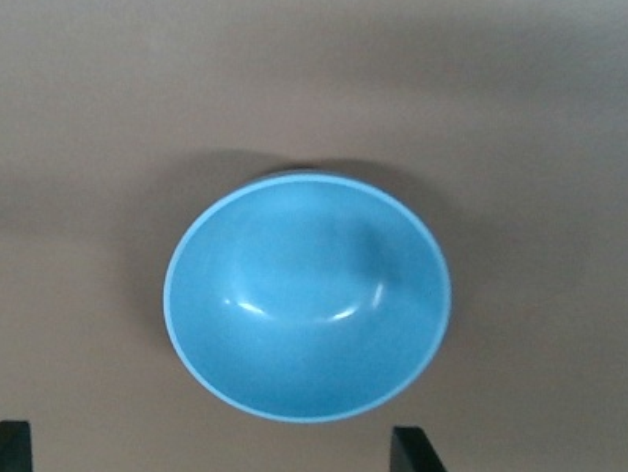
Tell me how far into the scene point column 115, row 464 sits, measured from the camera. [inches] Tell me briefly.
Around 15.6 inches.

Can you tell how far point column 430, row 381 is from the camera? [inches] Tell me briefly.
Depth: 15.0 inches.

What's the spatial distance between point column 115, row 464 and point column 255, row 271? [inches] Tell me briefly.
Somewhere around 6.9 inches.

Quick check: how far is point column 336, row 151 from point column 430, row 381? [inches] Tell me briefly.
Roughly 6.2 inches.

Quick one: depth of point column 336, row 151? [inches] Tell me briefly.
It's 12.6 inches away.

